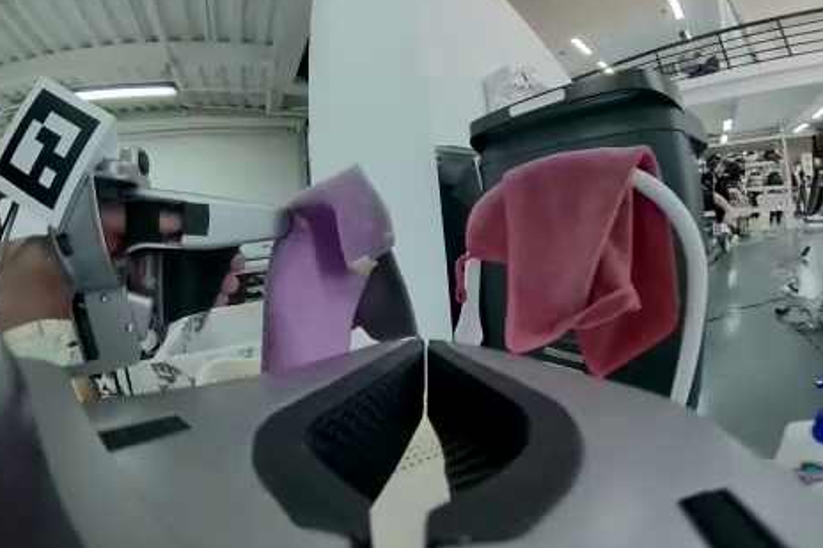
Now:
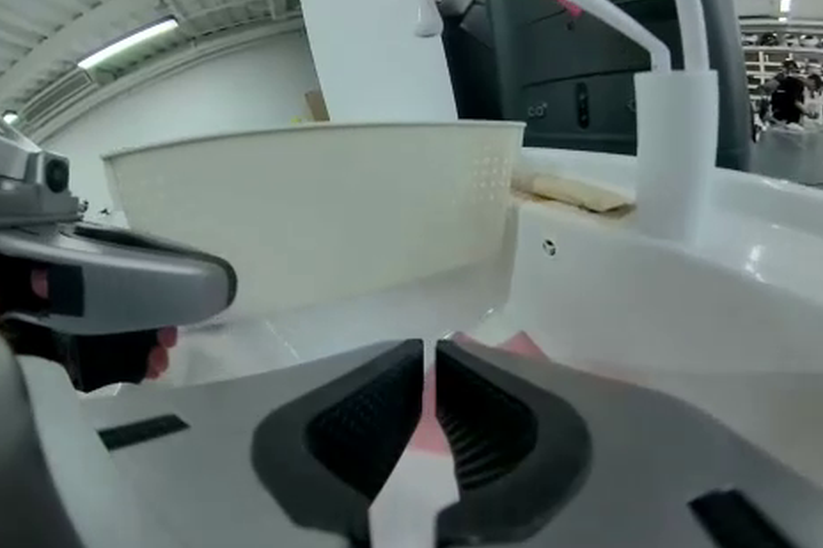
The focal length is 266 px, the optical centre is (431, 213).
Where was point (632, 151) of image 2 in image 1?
hidden
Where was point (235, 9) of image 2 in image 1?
[233, 95]
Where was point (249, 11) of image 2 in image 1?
[246, 100]
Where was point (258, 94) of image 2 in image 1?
[236, 181]
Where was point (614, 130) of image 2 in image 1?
hidden
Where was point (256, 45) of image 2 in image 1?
[246, 133]
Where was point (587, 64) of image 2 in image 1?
hidden
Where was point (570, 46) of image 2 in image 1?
hidden
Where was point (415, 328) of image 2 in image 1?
hidden
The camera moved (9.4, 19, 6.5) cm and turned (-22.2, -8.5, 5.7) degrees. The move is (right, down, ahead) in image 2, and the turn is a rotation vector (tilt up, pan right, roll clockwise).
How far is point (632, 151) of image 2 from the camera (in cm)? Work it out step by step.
Same point in image 1: hidden, so can't triangulate
Depth by eye ≈ 41.1 cm
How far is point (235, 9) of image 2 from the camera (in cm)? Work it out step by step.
Same point in image 1: (233, 95)
Lens distortion: too large to triangulate
Depth by eye ≈ 234.2 cm
